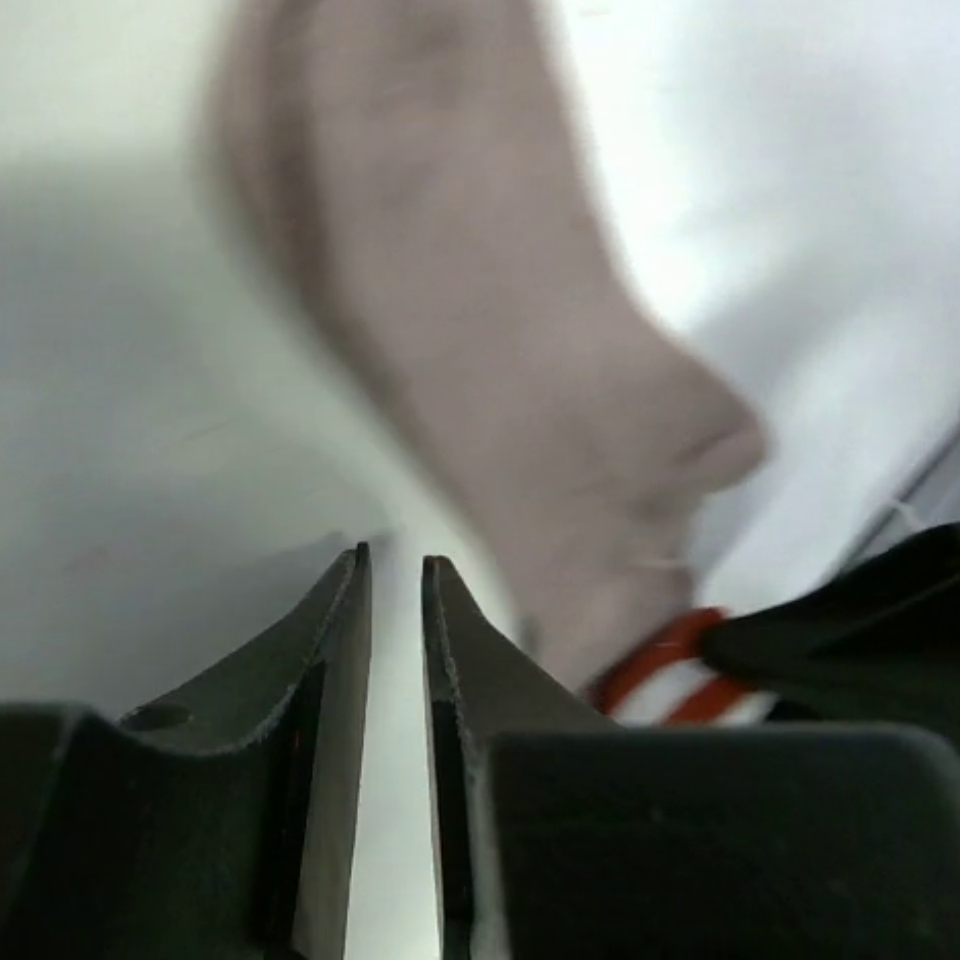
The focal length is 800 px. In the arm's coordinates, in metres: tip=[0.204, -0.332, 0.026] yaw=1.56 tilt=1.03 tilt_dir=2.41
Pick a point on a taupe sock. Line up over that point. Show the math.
Taupe sock: pixel (397, 137)
Going straight down, the gripper lands at: (345, 555)
Error right in the picture ≈ 0.011 m
Error up in the picture ≈ 0.080 m
Picture right, in the arm's axes = (cos(yaw), sin(yaw)) = (cos(1.56), sin(1.56)) = (0.011, 1.000)
Picture up, in the arm's axes = (-sin(yaw), cos(yaw)) = (-1.000, 0.011)
Move = error right × picture right + error up × picture up = 0.011 × (0.011, 1.000) + 0.080 × (-1.000, 0.011) = (-0.080, 0.012) m
New position = tip + move = (0.204, -0.332) + (-0.080, 0.012) = (0.124, -0.320) m
Length of the move = √((-0.080)² + 0.012²) = 0.081 m
Already lined up (within 0.02 m)? 0.081 ≥ 0.02, so no
